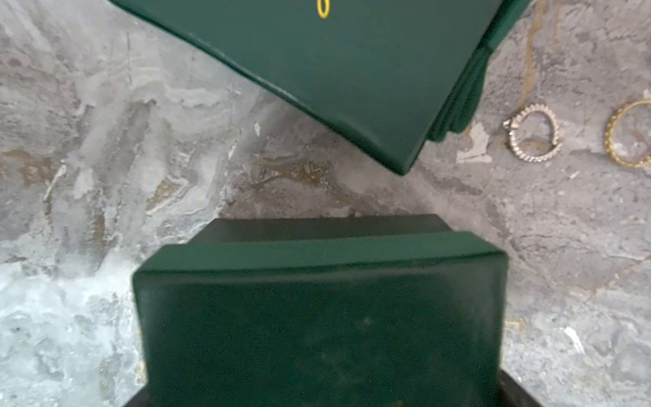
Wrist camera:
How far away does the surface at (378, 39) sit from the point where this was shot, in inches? 3.2 in
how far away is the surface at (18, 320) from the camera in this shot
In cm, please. 14.1 cm
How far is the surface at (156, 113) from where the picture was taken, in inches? 4.8 in
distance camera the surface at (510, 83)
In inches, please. 4.6 in
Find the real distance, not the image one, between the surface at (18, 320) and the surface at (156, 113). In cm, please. 9.6 cm
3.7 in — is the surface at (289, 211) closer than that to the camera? No
